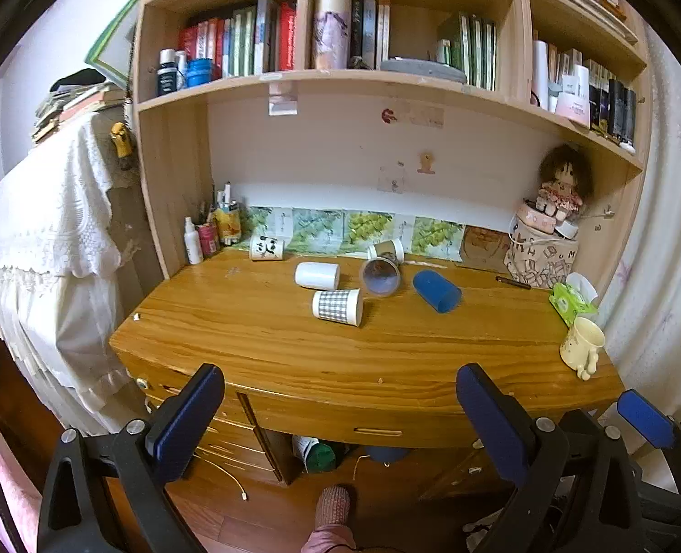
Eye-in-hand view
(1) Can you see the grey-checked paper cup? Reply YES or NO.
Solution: YES
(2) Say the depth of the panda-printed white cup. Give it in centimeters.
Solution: approx. 69.2 cm
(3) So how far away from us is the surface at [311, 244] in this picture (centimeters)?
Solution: approx. 81.6 cm
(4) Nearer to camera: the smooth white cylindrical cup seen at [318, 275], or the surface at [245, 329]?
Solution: the surface at [245, 329]
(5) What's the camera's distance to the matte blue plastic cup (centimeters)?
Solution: approx. 55.8 cm
